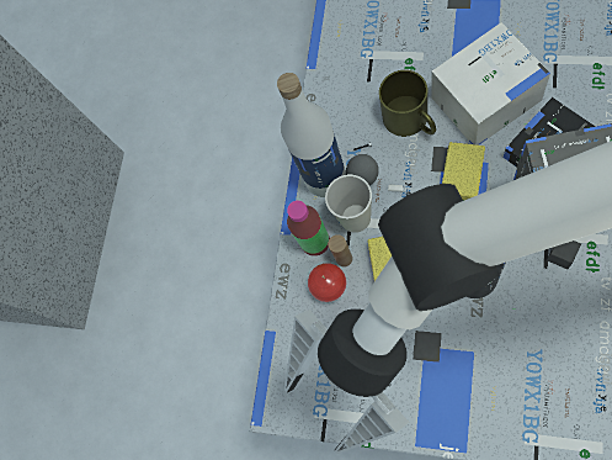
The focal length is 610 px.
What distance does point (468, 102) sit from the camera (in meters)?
1.011

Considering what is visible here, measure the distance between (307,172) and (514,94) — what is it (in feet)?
1.176

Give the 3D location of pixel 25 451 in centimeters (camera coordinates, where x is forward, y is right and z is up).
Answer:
(184.0, -84.1, -66.5)

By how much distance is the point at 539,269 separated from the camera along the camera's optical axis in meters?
0.980

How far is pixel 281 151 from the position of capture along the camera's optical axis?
2.007 m

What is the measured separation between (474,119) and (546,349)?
1.269ft

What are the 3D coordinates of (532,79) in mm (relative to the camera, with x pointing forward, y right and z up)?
(1002, 369, 244)

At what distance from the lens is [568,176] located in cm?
39.4

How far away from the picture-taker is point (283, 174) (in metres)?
1.978

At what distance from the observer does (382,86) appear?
1061 mm

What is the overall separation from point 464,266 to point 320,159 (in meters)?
0.549

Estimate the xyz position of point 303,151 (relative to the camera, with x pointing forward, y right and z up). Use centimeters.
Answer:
(93.3, -0.2, 11.7)

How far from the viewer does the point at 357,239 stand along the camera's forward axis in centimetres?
105.9

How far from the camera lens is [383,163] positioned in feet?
3.600

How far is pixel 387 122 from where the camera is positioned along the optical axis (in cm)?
109.0
